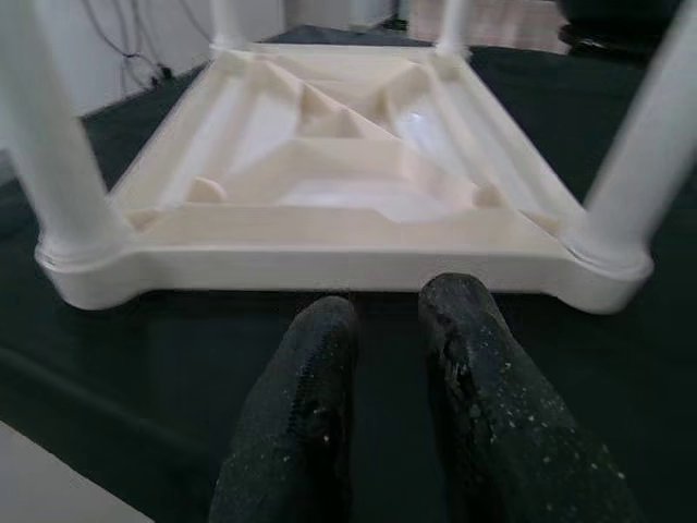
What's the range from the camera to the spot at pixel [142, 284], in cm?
From the viewpoint of this photo, the spot at pixel [142, 284] is 24.5 cm away.
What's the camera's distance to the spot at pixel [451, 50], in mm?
Seen from the camera, the spot at pixel [451, 50] lies at a depth of 520 mm.
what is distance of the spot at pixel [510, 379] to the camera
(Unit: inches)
The range from the camera to the spot at pixel [510, 379] is 2.5 in.
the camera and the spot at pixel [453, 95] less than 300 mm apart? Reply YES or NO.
NO
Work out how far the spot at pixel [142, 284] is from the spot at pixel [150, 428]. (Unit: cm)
The distance of the spot at pixel [142, 284] from the spot at pixel [150, 428] is about 8.0 cm.
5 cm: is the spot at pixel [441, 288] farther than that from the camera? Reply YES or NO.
YES
